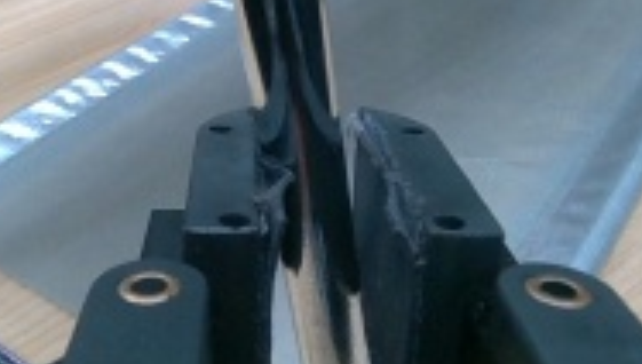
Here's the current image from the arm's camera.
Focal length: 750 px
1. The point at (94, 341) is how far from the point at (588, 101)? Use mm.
The distance is about 298 millimeters.
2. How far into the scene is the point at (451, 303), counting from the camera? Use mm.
Looks like 80 millimeters.
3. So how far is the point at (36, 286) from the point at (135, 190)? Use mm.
Looks like 61 millimeters.
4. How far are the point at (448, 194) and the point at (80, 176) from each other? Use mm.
That's roughly 259 millimeters.
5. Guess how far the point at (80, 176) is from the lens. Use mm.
Around 316 millimeters.
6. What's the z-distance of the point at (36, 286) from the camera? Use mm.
It's 261 millimeters away.
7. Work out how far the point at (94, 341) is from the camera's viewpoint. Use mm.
63 millimeters or so.
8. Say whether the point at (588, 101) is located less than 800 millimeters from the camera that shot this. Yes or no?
Yes
